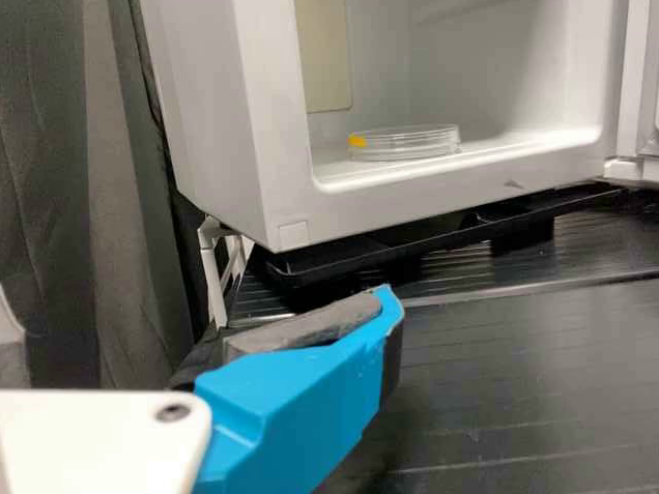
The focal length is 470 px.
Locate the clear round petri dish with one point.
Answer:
(405, 142)

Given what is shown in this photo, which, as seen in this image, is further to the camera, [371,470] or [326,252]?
[326,252]

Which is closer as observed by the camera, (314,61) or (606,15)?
(606,15)

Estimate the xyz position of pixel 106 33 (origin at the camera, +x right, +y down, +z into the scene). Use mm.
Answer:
(-302, -289, 630)

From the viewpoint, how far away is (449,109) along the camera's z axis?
0.542 m

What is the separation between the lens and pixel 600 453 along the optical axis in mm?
156

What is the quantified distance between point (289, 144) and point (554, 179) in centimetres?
22.7

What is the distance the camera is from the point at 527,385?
0.194m

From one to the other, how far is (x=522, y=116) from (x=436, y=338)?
29.7 cm

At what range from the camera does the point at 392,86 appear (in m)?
0.596

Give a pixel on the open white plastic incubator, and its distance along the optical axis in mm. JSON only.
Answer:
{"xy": [236, 123], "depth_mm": 259}

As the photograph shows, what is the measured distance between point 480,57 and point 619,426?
0.409 m

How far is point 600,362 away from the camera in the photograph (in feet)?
0.669

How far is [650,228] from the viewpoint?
354 mm

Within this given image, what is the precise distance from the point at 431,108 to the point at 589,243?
294mm

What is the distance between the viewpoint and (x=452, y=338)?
0.235m

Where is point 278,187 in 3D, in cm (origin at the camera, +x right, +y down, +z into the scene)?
(-2.9, -3.3, 26.1)

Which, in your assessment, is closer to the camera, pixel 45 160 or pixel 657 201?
pixel 657 201

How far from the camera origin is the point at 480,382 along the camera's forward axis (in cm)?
19.9
